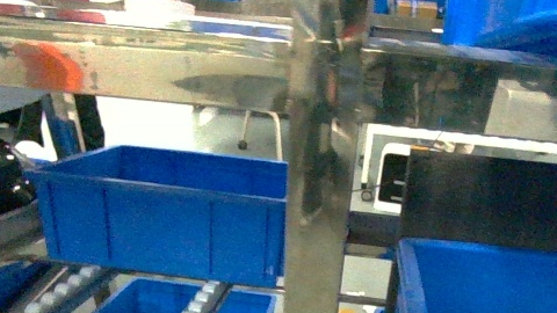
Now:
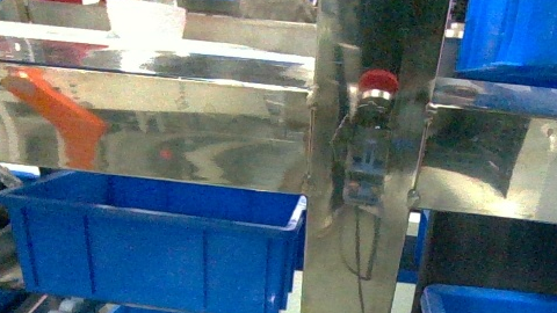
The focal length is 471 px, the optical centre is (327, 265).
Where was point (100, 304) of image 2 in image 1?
[114, 272]
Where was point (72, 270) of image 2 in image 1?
[91, 238]
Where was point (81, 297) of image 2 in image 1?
[99, 264]
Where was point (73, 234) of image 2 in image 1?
[93, 205]
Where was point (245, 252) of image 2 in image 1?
[246, 220]
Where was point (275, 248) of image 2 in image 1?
[274, 217]
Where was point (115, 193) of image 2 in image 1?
[130, 169]
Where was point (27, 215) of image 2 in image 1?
[51, 187]
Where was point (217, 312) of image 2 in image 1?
[221, 277]
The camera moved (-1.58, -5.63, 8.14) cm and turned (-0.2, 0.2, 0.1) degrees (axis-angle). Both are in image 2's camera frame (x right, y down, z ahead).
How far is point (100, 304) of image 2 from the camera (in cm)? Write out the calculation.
In image 1: (114, 272)
Lens distortion: small
With the camera's turn undone = (114, 272) rotated by (0.2, -0.2, -0.1) degrees = (112, 271)
Disparity in y = 271 - 304 = -33 px
Pixels from centre = 271 - 265 = 6 px
Depth = (focal length × move down - pixels from centre × move ahead) / disparity = (471 × (-5.63) - 6 × 8.14) / (-33) = (-2651.73 - 48.84) / (-33) = -2700.57 / (-33) = 81.8 cm
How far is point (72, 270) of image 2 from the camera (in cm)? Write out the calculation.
In image 1: (91, 238)
Lens distortion: small
With the camera's turn undone = (91, 238) rotated by (0.2, -0.2, -0.1) degrees = (89, 237)
Disparity in y = 237 - 270 = -33 px
Pixels from centre = 237 - 265 = -28 px
Depth = (focal length × move down - pixels from centre × move ahead) / disparity = (471 × (-5.63) - (-28) × 8.14) / (-33) = (-2651.73 - (-227.92)) / (-33) = -2423.81 / (-33) = 73.4 cm
